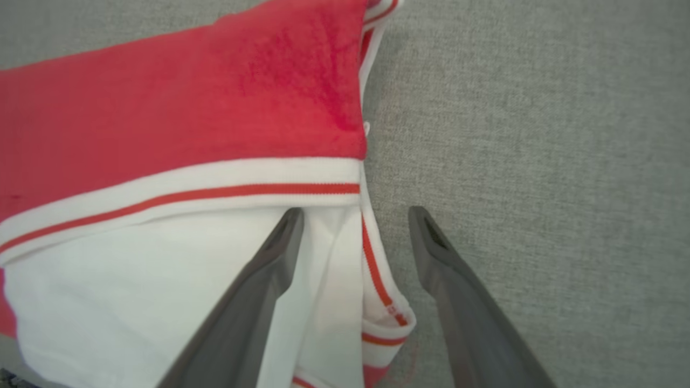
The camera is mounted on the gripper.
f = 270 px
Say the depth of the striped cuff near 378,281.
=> ~0.099m.
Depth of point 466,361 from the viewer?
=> ~0.060m.
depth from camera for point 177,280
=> ~0.104m.
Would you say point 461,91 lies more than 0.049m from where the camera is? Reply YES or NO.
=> YES.
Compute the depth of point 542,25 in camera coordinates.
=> ~0.109m.
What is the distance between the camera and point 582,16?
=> ~0.108m.
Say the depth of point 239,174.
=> ~0.098m.
